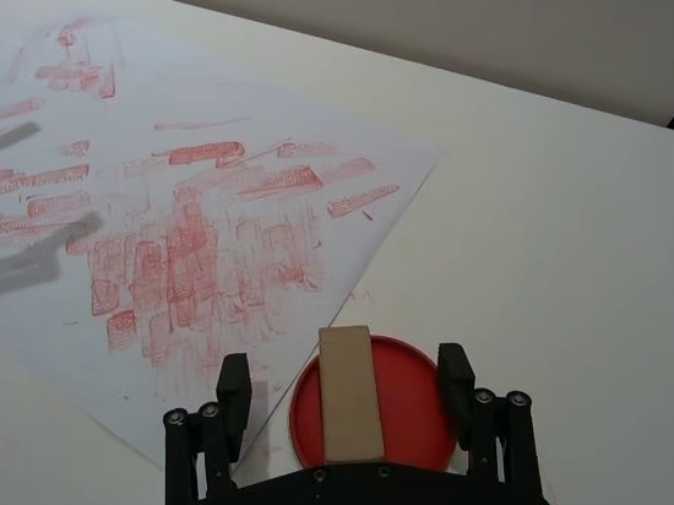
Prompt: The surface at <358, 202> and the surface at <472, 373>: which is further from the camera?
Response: surface at <358, 202>

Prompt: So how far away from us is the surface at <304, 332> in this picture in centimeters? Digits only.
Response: 22

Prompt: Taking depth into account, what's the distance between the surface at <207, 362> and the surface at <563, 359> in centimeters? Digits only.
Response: 16

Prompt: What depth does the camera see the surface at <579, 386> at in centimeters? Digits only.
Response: 21

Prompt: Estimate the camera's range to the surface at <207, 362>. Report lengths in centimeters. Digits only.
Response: 21

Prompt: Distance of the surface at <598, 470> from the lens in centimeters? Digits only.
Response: 19

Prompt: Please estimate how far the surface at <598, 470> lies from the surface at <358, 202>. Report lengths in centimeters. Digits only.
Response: 16

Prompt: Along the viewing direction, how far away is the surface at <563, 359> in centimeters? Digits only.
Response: 22

